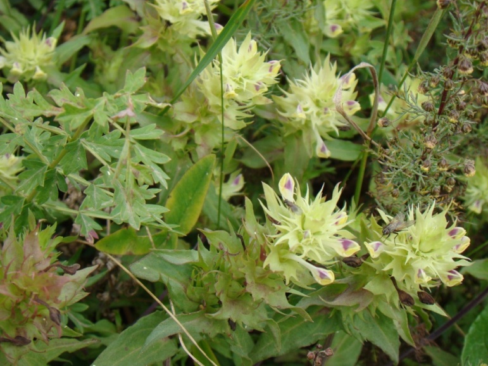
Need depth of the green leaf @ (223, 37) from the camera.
~227 mm

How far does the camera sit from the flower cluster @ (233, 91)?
~244 mm

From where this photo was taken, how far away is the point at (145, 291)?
~278 mm

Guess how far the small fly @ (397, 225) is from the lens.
~219 mm

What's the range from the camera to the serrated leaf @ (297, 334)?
~240 mm

